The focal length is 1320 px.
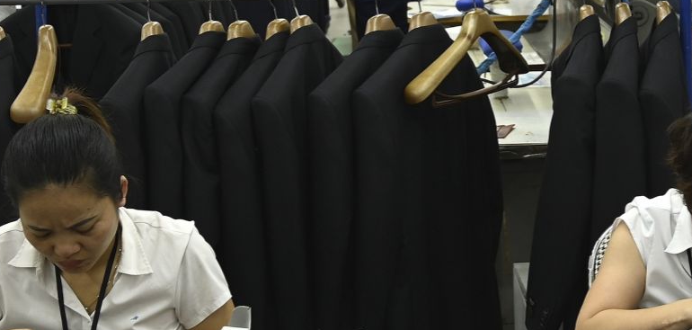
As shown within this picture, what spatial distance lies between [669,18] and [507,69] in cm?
45

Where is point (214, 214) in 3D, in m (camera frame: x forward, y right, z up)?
(2.70, -0.26, -0.10)

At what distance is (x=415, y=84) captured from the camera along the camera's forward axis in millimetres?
2761

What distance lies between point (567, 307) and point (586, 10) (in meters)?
0.72

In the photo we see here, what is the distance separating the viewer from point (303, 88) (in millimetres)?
2771

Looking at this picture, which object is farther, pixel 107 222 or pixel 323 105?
pixel 323 105

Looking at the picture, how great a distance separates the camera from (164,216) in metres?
2.40

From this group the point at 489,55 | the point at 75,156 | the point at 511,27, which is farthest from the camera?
the point at 511,27

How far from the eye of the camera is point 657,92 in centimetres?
263

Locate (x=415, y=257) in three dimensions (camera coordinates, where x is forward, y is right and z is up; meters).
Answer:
(2.77, 0.15, -0.19)

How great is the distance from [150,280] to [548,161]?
91 cm

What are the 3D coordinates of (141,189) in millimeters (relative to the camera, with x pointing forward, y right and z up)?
(2733, -414, -49)

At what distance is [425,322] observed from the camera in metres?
2.84

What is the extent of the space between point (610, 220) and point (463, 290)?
393 millimetres

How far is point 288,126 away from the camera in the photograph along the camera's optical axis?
2675 mm

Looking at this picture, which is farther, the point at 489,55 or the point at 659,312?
the point at 489,55

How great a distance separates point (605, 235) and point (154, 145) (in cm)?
94

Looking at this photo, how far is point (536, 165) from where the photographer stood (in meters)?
3.98

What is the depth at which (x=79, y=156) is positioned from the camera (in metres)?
2.07

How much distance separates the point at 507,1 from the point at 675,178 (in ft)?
14.9

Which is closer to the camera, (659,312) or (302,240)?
(659,312)

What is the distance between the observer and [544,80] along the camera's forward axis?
5.06 meters

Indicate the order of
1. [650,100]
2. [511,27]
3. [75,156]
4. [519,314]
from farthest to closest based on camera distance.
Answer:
[511,27] → [519,314] → [650,100] → [75,156]
